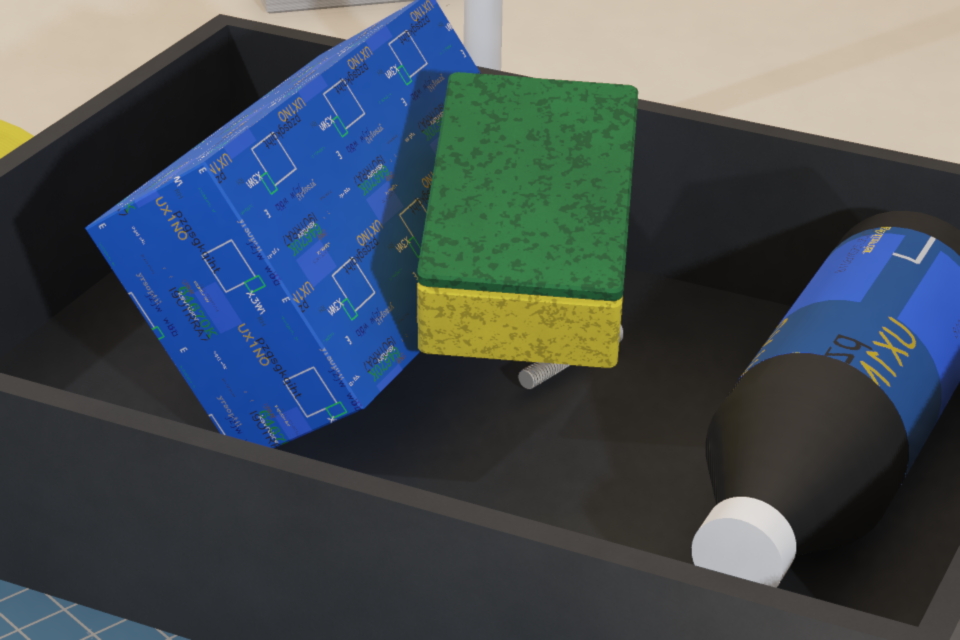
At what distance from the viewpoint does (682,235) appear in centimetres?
95.0

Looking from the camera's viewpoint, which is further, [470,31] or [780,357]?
[470,31]

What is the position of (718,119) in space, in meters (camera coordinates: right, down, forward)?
(0.094, -0.079, 0.925)

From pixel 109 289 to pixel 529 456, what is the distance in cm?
20.5

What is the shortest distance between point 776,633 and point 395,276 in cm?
24.2

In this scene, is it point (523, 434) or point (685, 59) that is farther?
point (685, 59)

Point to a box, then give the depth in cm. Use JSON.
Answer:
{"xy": [297, 234], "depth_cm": 80.5}

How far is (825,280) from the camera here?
0.84 metres

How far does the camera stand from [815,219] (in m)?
0.92

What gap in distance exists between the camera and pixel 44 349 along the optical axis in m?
0.90

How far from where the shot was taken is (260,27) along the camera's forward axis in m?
1.00

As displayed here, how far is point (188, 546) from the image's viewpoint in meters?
0.73

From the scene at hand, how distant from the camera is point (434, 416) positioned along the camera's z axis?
0.86 meters

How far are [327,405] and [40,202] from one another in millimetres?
166

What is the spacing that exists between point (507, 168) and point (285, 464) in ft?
0.56

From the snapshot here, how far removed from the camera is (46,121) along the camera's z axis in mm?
1091

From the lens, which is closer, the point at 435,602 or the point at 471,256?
the point at 435,602

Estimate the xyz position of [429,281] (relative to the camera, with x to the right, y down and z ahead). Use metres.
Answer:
(-0.017, -0.013, 0.791)

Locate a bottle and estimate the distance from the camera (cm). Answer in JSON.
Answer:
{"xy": [836, 400], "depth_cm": 76.1}
